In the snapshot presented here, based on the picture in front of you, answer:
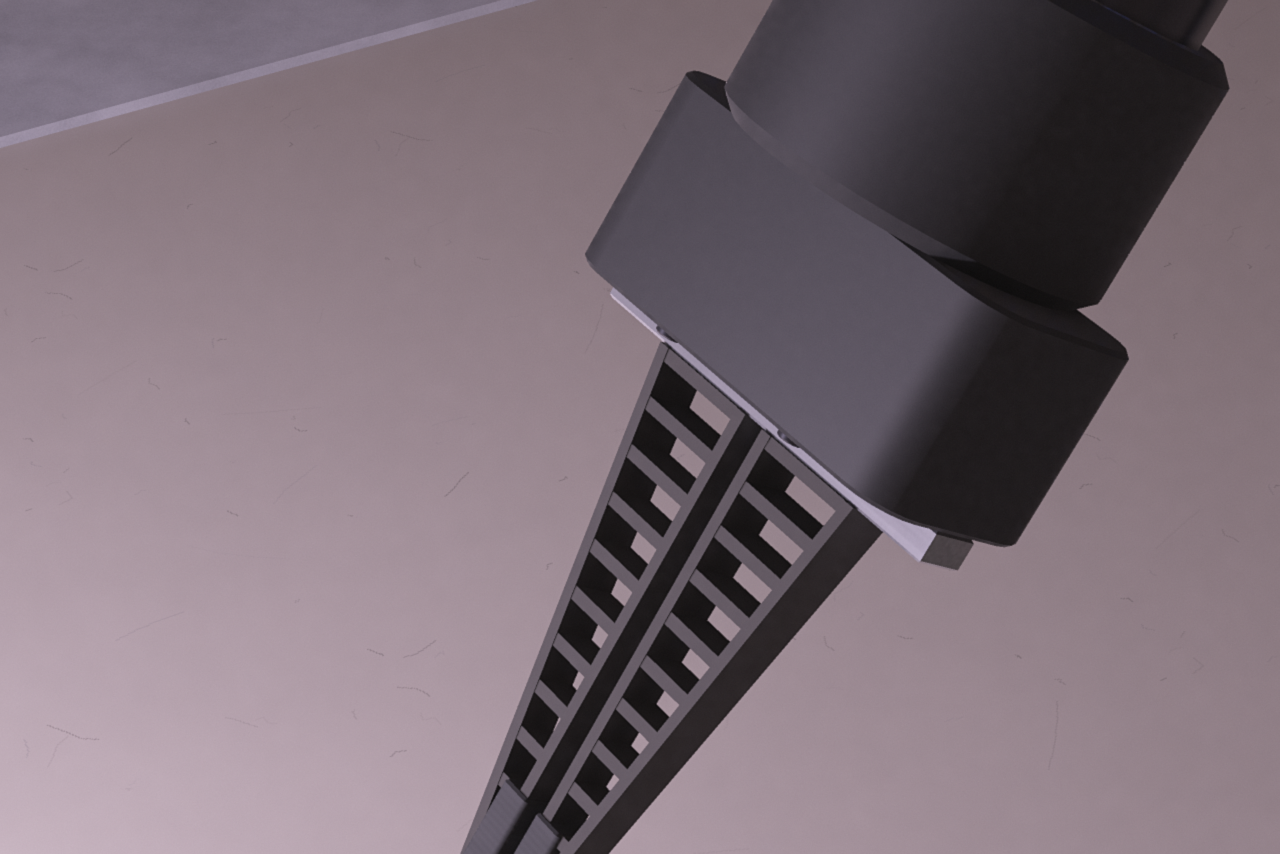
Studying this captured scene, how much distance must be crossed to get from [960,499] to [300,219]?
0.92 metres

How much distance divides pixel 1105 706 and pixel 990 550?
96 millimetres

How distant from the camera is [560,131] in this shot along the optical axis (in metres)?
1.46

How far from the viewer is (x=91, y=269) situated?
1352 millimetres

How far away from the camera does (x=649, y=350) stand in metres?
1.31

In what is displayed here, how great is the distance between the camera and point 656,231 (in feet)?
1.75

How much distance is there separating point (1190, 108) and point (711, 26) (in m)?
1.05

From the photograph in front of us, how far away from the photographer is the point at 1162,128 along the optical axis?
49.6 cm

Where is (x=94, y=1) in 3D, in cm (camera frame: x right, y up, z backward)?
(-26.1, 20.3, -153.9)

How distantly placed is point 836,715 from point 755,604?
593 millimetres

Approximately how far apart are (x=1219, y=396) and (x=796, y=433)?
0.81m

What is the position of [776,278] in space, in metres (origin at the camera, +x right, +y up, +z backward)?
(0.022, 0.024, -0.514)

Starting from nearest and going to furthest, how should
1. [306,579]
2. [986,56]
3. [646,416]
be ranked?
[986,56] → [646,416] → [306,579]

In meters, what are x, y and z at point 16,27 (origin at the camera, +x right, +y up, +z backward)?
(-0.294, 0.188, -1.516)

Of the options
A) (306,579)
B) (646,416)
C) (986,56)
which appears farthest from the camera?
(306,579)

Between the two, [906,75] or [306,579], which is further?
[306,579]

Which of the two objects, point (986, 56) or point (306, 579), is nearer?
point (986, 56)

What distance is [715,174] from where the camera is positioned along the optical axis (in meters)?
0.53

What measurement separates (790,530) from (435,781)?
583 millimetres

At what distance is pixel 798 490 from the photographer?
123.0 centimetres

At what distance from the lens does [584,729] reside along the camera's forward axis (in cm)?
55.2

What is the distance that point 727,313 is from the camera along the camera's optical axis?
520mm

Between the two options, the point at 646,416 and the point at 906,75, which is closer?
the point at 906,75
